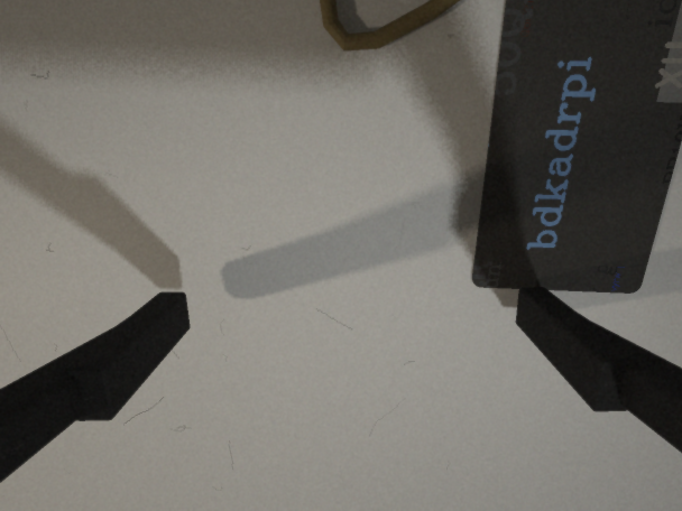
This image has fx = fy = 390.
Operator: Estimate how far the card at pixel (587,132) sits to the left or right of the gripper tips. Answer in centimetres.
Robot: Something like 6.7 centimetres to the right.
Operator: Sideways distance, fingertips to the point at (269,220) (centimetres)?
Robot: Around 2.7 centimetres to the left.
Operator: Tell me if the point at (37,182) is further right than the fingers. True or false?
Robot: False
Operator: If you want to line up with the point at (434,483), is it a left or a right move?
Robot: For the point at (434,483), it's right.
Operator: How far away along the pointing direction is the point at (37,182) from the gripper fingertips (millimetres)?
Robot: Around 14 millimetres to go.
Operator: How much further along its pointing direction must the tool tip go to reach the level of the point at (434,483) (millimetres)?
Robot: Looks like 13 millimetres.
